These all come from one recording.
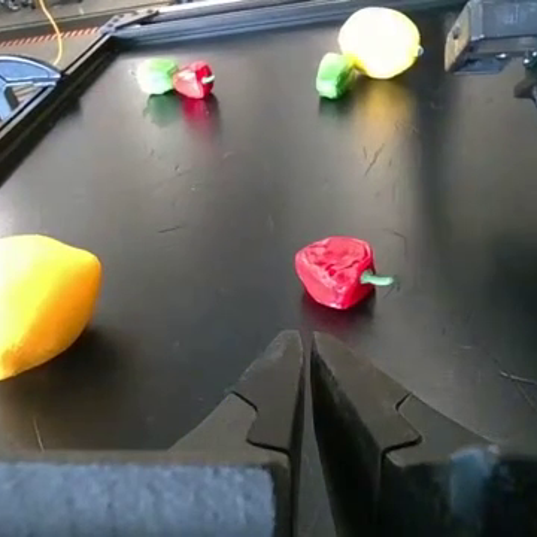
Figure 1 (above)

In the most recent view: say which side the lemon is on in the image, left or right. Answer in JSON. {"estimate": "left"}
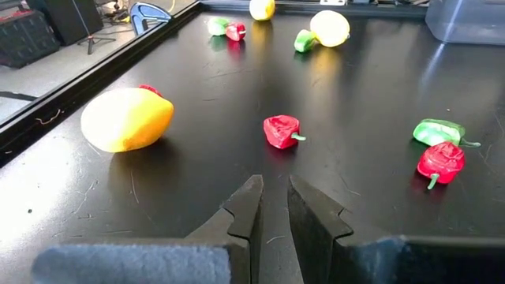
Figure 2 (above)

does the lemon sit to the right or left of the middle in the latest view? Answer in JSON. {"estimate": "left"}
